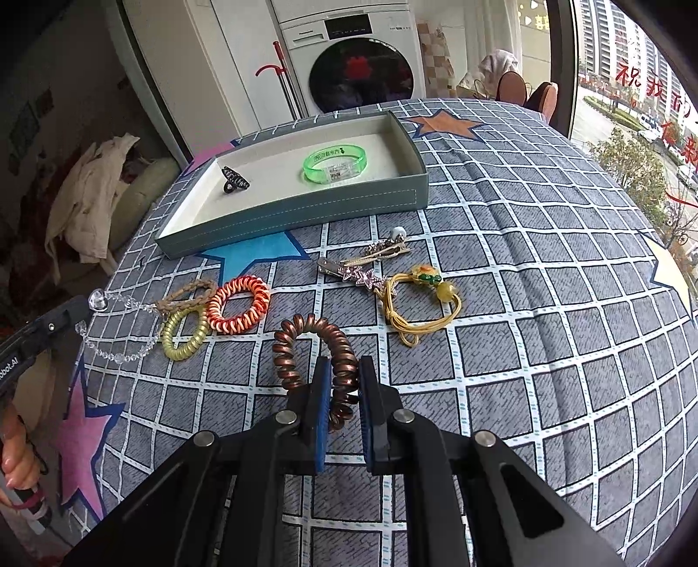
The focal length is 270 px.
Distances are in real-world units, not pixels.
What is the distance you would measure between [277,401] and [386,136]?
14.06 inches

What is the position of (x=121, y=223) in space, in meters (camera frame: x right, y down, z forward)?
(-0.891, -0.300, 0.787)

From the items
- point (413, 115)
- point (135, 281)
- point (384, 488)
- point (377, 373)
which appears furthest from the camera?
point (413, 115)

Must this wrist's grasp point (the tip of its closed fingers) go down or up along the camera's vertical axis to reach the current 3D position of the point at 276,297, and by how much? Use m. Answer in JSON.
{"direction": "up", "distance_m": 0.037}

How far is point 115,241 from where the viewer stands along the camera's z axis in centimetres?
82.4

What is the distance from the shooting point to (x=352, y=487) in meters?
0.115

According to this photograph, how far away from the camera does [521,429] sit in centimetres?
10.9

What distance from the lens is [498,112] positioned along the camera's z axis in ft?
1.161

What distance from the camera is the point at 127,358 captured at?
0.201 meters

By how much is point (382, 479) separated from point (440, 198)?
9.03 inches

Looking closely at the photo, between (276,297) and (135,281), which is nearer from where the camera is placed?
(276,297)

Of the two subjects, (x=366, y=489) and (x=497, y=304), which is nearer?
(x=366, y=489)

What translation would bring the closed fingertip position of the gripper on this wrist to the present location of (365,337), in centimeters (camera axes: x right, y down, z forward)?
(1.4, -1.2, 3.6)

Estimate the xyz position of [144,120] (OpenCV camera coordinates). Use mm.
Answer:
(-918, -825, 781)

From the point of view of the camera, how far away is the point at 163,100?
705mm

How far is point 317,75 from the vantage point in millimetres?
928

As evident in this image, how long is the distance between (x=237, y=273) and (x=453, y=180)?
0.230m

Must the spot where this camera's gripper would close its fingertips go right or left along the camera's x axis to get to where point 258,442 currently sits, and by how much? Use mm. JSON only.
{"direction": "left", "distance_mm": 24}

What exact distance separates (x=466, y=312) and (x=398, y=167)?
191 millimetres

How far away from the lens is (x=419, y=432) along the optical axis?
0.218ft

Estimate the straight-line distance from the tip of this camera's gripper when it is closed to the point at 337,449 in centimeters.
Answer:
4.6

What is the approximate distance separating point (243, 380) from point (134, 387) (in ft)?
0.413

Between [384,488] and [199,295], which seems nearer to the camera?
[384,488]

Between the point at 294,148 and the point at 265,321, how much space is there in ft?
0.988

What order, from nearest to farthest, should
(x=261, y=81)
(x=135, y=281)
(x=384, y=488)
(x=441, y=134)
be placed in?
(x=384, y=488) → (x=135, y=281) → (x=441, y=134) → (x=261, y=81)

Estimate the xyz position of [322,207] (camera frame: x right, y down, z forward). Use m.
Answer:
(-0.016, -0.078, 0.223)

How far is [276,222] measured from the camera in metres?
0.236
